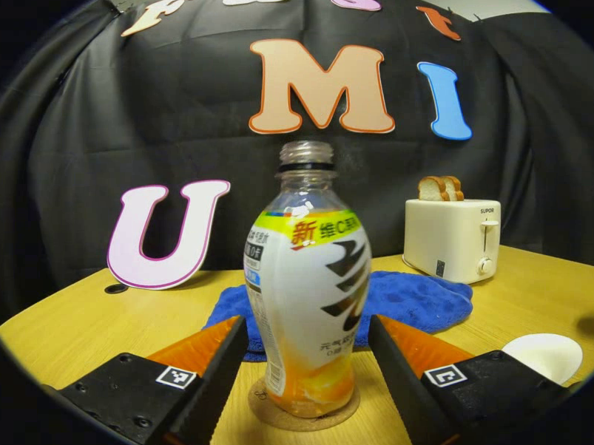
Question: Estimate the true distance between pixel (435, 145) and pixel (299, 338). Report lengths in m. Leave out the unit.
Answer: 0.662

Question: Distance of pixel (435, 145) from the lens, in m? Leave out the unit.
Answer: 0.545

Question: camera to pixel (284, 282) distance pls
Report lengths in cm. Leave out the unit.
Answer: 9.0

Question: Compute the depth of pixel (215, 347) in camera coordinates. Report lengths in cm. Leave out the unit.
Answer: 10.2

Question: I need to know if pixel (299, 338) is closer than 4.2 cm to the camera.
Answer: no

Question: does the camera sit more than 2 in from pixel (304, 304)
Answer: yes

